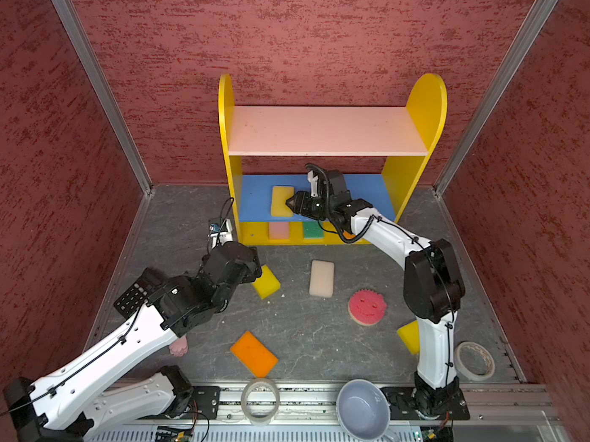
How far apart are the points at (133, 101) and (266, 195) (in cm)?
52.4
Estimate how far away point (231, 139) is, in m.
0.784
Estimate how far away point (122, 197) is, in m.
1.098
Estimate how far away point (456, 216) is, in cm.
117.1
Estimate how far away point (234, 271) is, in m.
0.512
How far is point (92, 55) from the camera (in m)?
0.872
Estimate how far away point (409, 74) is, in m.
0.918
